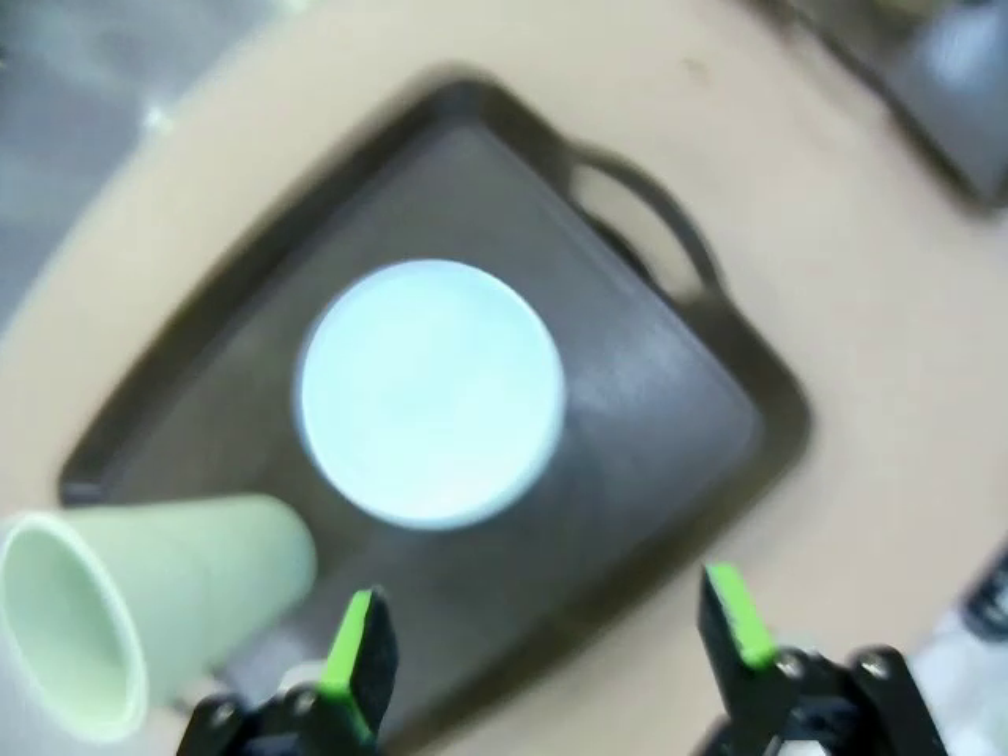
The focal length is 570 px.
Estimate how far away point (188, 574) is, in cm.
18.0
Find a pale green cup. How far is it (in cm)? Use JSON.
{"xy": [144, 605], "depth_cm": 14.9}
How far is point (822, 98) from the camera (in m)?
0.270
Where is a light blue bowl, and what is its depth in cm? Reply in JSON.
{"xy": [429, 392], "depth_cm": 24.6}
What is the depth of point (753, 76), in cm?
27.4
